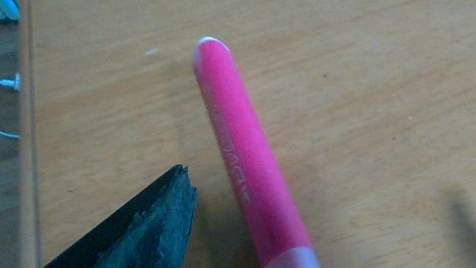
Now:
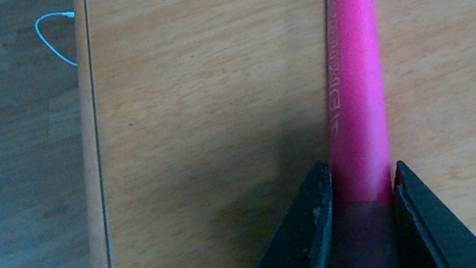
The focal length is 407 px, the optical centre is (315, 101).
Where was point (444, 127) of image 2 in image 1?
[348, 184]
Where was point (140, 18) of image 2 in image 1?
[85, 94]
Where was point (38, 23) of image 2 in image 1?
out of view
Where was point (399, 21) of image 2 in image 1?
[313, 96]
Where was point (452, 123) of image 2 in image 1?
[354, 181]
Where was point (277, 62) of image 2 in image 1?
[208, 132]
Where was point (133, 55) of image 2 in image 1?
[76, 127]
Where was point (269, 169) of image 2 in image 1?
[197, 226]
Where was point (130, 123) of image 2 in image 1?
[70, 190]
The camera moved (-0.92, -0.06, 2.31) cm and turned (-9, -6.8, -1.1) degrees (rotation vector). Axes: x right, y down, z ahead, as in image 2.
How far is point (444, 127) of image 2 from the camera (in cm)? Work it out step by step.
Match in image 1: (348, 184)
Lens distortion: small
Without the rotation = (348, 184) rotated by (9, 6.8, 1.1) degrees = (395, 121)
Parallax in x = 395 − 444 = -49 px
Pixels from centre = 395 − 315 = 80 px
Depth = (focal length × move right − pixels from centre × move ahead) / parallax = (407 × (-0.92) − 80 × 2.31) / (-49) = (-374.44 − 184.8) / (-49) = -559.24 / (-49) = 11.4 cm
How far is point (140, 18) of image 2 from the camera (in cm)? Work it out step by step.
Match in image 1: (85, 94)
Lens distortion: small
Without the rotation = (85, 94) rotated by (9, 6.8, 1.1) degrees = (143, 28)
Parallax in y = 28 − 18 = 10 px
Pixels from centre = 28 − 101 = -73 px
Depth = (focal length × move down − pixels from centre × move ahead) / parallax = (407 × (-0.06) − (-73) × 2.31) / 10 = (-24.42 − (-168.63)) / 10 = 144.21 / 10 = 14.4 cm
